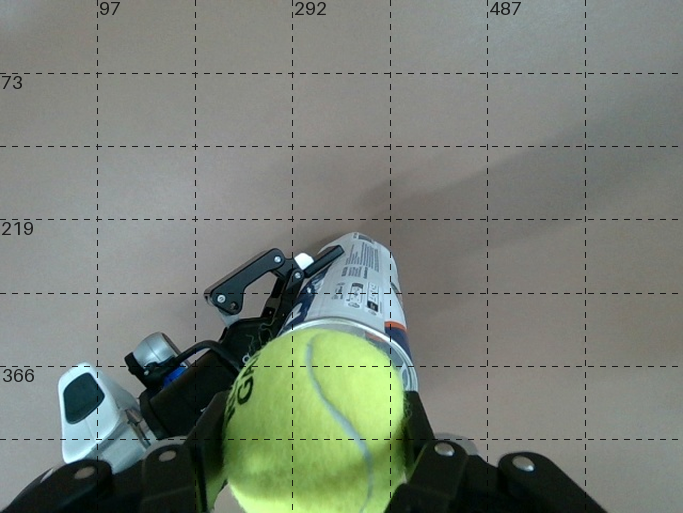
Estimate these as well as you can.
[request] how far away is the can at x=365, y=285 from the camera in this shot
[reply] I'd estimate 24.4 centimetres.
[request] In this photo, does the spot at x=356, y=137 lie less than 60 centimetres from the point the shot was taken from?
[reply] Yes.
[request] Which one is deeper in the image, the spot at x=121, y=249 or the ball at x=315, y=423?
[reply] My answer is the spot at x=121, y=249.
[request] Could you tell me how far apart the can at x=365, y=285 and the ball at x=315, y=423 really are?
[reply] roughly 13.1 centimetres
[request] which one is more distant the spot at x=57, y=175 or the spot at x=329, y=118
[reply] The spot at x=57, y=175 lies farther out.
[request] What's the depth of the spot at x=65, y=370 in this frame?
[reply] The spot at x=65, y=370 sits about 55.1 centimetres away.
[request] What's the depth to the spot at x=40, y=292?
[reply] 51.0 centimetres.
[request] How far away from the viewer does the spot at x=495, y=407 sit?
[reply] 47.3 centimetres, roughly.
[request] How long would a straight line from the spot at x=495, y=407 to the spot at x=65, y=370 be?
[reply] Around 55.6 centimetres, point to point.
